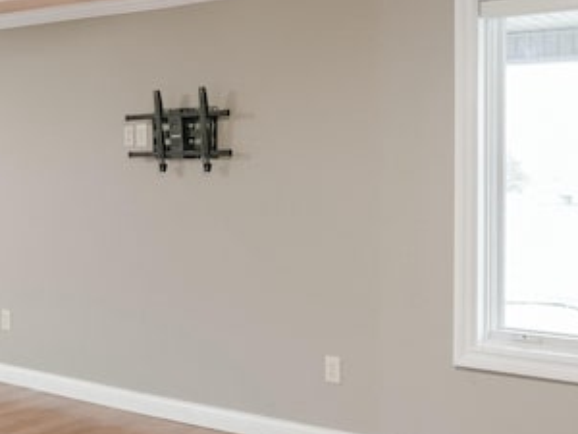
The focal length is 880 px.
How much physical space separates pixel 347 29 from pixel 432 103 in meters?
0.56

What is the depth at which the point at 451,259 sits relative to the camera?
388 centimetres

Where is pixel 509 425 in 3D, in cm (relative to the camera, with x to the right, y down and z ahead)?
(94, 88, 379)

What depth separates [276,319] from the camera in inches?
174

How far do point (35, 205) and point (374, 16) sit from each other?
252 cm

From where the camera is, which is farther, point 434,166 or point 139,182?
point 139,182

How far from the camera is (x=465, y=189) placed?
3815 millimetres

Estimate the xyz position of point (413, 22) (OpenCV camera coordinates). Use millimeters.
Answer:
(561, -879, 3919)

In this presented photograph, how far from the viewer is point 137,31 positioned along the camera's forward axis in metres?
4.85

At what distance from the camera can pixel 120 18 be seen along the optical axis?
4.91 meters

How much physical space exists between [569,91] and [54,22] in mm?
3055

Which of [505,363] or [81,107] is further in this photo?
[81,107]

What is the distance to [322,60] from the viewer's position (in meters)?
4.18

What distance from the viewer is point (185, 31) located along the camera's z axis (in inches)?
183

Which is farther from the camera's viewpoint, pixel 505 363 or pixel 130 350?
pixel 130 350

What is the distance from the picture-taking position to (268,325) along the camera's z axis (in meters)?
4.44

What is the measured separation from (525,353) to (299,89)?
161 cm

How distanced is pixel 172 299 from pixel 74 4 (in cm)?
181

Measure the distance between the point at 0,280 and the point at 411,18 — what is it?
3.15 meters

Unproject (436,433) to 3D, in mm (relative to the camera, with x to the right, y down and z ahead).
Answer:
(655, 955, 3971)

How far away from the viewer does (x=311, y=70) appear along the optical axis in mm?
4225
